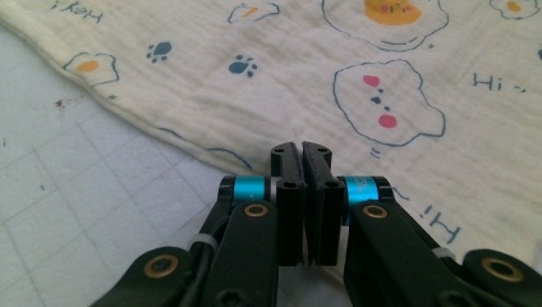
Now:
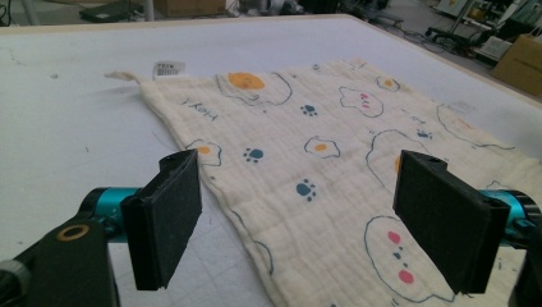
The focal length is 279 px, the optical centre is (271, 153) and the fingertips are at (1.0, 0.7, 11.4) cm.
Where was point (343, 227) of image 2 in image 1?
[303, 88]
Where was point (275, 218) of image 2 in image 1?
[215, 110]
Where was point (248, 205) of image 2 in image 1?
[175, 112]
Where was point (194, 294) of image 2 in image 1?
[111, 217]
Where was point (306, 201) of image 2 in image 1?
[246, 78]
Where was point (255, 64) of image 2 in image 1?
out of view
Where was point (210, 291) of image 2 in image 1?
[129, 209]
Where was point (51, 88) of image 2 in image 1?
out of view
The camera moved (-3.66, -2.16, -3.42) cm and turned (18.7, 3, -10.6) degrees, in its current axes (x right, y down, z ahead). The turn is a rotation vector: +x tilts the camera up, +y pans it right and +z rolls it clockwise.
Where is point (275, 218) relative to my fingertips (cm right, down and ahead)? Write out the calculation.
Match in image 1: (215, 110)
Lens distortion: small
Without the rotation = (215, 110) rotated by (-18.7, -3, 10.6) degrees = (200, 190)
Disparity in x = 200 − 275 = -75 px
Pixels from centre = 200 − 271 = -71 px
Depth = (focal length × move right − pixels from centre × move ahead) / disparity = (279 × (-3.66) − (-71) × (-3.42)) / (-75) = (-1021.14 − 242.82) / (-75) = -1263.96 / (-75) = 16.9 cm
Right of the camera = (x − centre x) × depth / focal length = (275 − 271) × 16.9 / 279 = 0.2 cm
Down from the camera = (y − centre y) × depth / focal length = (218 − 153) × 16.9 / 279 = 3.9 cm
From the fingertips = (right, down, depth) − fingertips = (0.2, 3.9, 16.9) − (1.0, 0.7, 11.4) = (-0.8, 3.2, 5.5) cm
Would closing now pinch that exact spot? no
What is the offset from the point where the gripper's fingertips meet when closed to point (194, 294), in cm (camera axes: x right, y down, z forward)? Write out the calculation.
Match in image 1: (111, 217)
Lens distortion: small
Without the rotation = (111, 217) rotated by (-18.7, -3, 10.6) degrees = (49, 289)
Disparity in x = 49 − 194 = -145 px
Pixels from centre = 49 − 271 = -222 px
Depth = (focal length × move right − pixels from centre × move ahead) / disparity = (279 × (-3.66) − (-222) × (-3.42)) / (-145) = (-1021.14 − 759.24) / (-145) = -1780.38 / (-145) = 12.3 cm
Right of the camera = (x − centre x) × depth / focal length = (194 − 271) × 12.3 / 279 = -3.4 cm
Down from the camera = (y − centre y) × depth / focal length = (294 − 153) × 12.3 / 279 = 6.2 cm
From the fingertips = (right, down, depth) − fingertips = (-3.4, 6.2, 12.3) − (1.0, 0.7, 11.4) = (-4.4, 5.5, 0.9) cm
Would closing now pinch that exact spot? no
